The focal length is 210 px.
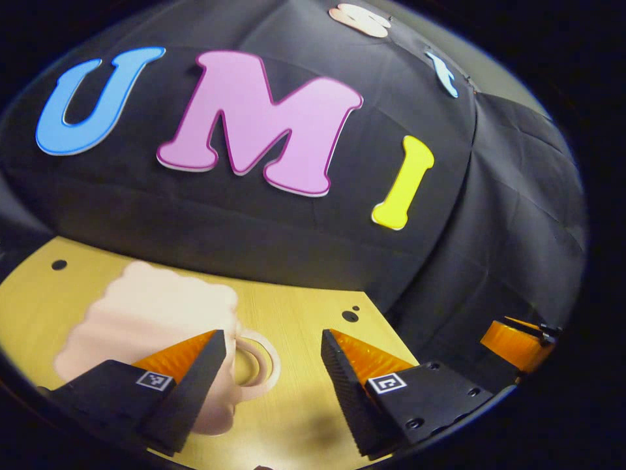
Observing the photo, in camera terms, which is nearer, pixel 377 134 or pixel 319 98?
pixel 319 98

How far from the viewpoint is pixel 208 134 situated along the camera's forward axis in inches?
12.88

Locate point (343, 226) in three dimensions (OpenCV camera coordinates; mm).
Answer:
(80, -24, 554)

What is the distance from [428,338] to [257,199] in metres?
0.919

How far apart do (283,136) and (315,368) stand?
56.0 cm

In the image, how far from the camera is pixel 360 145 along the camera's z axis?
462mm

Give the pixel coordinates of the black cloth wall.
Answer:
(251, 228)

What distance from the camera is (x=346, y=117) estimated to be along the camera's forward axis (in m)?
0.414

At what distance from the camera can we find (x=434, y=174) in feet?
1.967

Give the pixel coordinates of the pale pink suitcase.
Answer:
(153, 313)

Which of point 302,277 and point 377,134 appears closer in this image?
point 377,134

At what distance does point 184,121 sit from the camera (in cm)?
29.3

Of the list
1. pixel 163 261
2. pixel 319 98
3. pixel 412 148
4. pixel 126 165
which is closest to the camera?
pixel 126 165

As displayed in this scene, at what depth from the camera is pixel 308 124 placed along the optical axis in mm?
391

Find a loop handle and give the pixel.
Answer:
[258,356]

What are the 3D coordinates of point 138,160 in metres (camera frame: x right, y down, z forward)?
(-0.343, -0.179, 0.291)

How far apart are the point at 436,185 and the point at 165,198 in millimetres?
793

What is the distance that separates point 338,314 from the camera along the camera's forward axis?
23.45 inches

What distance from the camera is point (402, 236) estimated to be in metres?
0.659

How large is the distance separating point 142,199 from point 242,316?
0.388m

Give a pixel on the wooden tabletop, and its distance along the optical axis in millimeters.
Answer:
[310,320], 532 millimeters
